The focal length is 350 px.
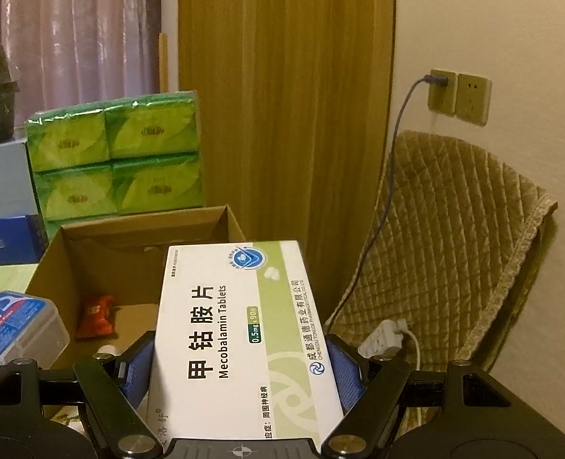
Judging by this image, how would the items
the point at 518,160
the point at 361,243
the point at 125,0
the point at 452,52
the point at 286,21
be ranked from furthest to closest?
the point at 125,0 > the point at 361,243 > the point at 286,21 > the point at 452,52 > the point at 518,160

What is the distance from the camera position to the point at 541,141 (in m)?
0.461

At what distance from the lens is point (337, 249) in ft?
3.177

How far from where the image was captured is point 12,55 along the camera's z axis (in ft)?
3.453

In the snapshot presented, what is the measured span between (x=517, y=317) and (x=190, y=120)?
63.2 cm

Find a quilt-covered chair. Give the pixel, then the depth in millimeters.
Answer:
(449, 229), 615 millimeters

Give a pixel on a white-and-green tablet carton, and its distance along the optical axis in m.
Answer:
(242, 334), 0.129 m

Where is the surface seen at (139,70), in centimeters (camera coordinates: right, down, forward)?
(-55.5, -65.4, 126.8)

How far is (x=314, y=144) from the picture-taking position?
0.813m

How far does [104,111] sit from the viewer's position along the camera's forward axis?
444 mm

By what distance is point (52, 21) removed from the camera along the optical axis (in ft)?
3.531

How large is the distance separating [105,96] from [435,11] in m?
1.247

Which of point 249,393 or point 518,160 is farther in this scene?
point 518,160

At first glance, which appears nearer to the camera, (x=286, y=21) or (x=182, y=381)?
(x=182, y=381)

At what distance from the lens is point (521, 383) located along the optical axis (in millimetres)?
510

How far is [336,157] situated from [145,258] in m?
0.563

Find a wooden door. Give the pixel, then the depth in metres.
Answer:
[285,75], 0.719 metres

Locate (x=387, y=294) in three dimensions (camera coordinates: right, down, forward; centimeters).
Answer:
(23.6, 14.1, 77.4)

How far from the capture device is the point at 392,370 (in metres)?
0.088

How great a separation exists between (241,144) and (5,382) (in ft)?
2.375
